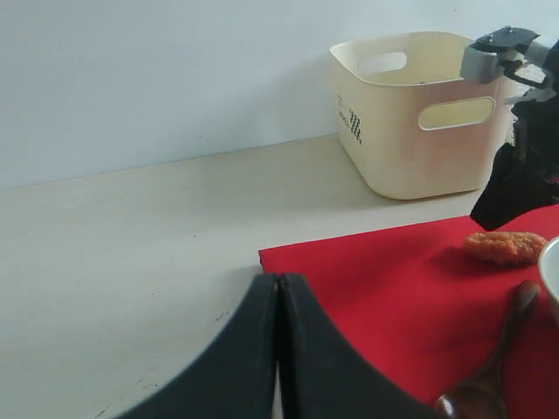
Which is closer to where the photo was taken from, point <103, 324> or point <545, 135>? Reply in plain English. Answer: In the comparison between point <103, 324> and point <545, 135>, the closer to the camera is point <545, 135>.
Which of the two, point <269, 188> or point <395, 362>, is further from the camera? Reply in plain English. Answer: Depth comparison of point <269, 188> and point <395, 362>: the farther is point <269, 188>.
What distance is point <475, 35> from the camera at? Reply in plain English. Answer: Relative to the camera, point <475, 35> sits at a depth of 68.3cm.
